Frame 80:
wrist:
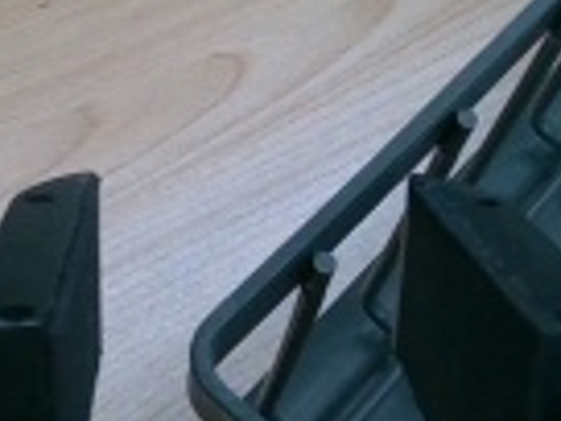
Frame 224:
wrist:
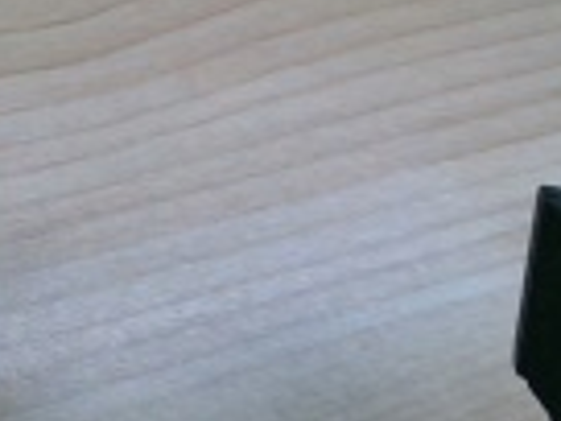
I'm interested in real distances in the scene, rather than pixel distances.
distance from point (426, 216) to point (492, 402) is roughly 1.2 inches
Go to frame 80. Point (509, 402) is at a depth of 3.2 inches.
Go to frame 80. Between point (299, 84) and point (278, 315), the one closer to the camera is point (278, 315).
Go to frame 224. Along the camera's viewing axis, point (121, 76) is 5.9 inches out.
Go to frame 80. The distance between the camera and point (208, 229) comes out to 8.4 inches.
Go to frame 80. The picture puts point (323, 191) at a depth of 8.8 inches.
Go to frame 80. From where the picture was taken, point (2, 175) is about 8.3 inches away.
